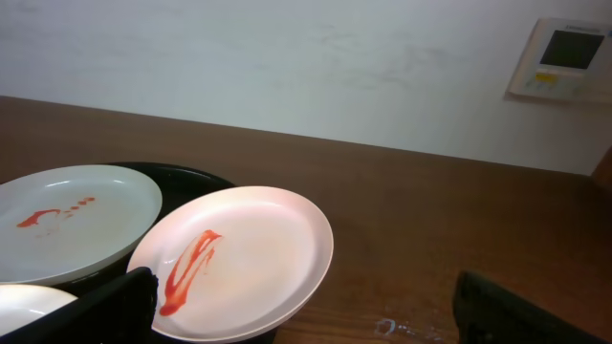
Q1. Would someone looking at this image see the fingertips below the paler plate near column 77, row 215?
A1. yes

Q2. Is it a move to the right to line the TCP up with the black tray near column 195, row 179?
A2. no

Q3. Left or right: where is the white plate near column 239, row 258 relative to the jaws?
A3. left

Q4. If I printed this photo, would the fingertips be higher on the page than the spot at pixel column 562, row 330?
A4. yes

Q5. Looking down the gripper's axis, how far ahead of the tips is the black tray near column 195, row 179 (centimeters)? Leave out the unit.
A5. 29.5

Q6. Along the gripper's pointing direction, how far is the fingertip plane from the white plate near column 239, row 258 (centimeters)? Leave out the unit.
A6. 16.6

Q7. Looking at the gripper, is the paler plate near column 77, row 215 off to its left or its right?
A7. left

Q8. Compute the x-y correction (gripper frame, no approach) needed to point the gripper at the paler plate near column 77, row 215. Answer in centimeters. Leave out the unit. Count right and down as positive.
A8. (-25.3, 11.7)

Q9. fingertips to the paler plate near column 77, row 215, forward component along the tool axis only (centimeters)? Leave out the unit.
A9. 21.8

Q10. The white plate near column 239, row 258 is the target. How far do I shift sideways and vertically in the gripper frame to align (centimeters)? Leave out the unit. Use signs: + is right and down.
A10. (-6.3, 13.1)

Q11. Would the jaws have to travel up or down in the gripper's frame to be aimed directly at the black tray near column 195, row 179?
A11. down

